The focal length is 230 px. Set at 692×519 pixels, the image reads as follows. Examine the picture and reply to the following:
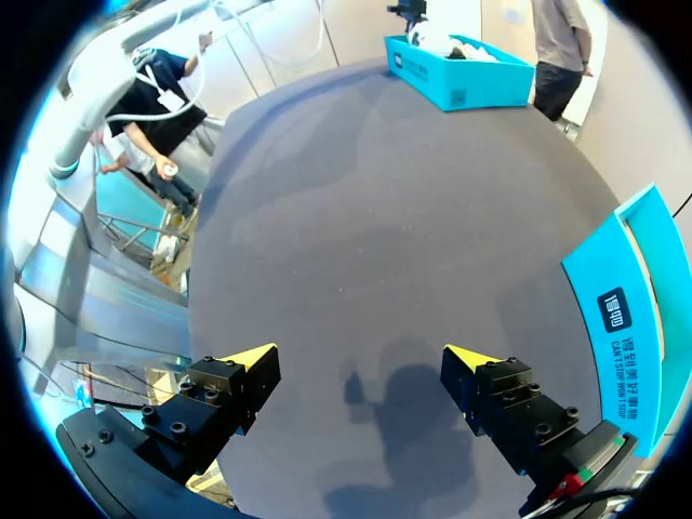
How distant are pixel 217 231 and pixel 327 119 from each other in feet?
1.224

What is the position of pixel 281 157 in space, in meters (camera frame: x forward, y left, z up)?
(0.452, 0.180, 0.247)

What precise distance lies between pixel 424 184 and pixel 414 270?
0.499ft

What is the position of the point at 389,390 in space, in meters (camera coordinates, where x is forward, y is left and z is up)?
(0.245, -0.035, -0.151)

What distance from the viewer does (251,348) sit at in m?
0.298

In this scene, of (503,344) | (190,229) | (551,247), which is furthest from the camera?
(190,229)

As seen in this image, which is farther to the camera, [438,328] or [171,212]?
[171,212]

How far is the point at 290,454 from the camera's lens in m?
0.227

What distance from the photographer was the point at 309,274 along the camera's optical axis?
32.5 centimetres

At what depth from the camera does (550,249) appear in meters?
0.262

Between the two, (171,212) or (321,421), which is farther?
(171,212)

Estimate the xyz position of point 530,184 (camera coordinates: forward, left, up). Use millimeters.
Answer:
(310, -307, 148)

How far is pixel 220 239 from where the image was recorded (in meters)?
0.396

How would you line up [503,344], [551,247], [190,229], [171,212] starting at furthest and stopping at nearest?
1. [171,212]
2. [190,229]
3. [551,247]
4. [503,344]

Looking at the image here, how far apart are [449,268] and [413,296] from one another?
0.062 m

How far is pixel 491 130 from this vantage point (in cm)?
37.5

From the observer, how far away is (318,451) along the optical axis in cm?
22.5

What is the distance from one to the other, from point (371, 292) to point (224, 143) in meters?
0.699

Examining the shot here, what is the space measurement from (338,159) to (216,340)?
0.398 m

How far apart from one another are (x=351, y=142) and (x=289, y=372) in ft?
1.425

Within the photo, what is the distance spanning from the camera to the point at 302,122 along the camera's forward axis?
0.500 metres

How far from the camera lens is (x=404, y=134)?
405 millimetres

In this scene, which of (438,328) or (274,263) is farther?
(274,263)
